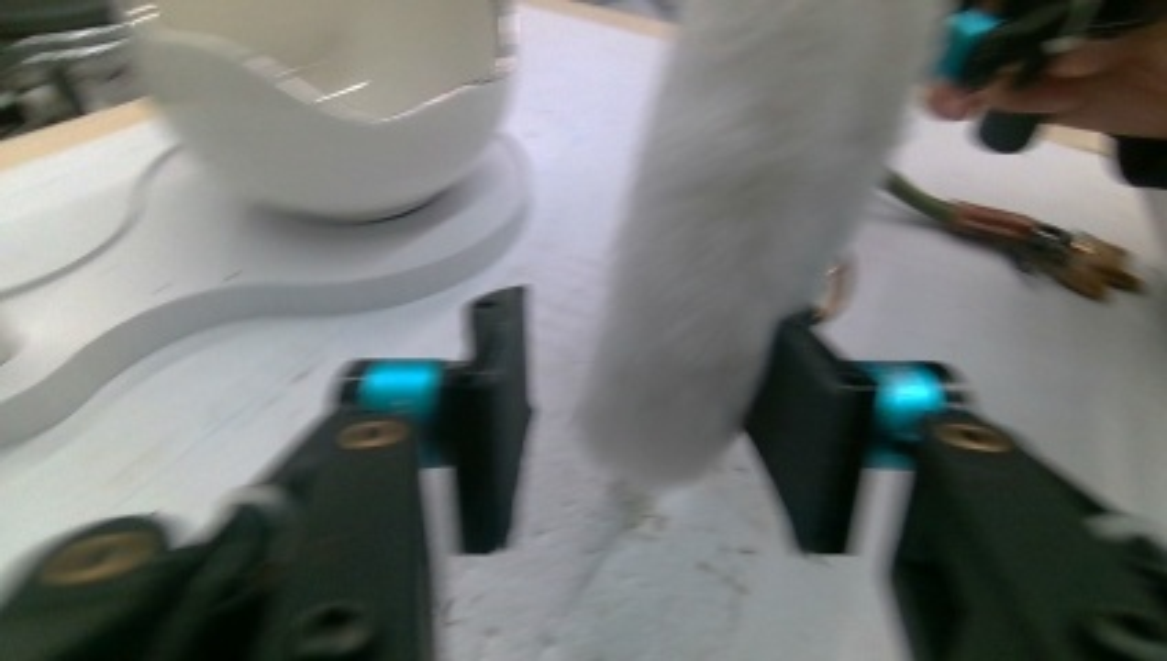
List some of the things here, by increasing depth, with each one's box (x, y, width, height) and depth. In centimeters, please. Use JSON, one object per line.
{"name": "white bowl", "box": [127, 0, 388, 220], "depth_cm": 18.9}
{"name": "white wavy tray", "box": [0, 127, 528, 316], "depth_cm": 21.7}

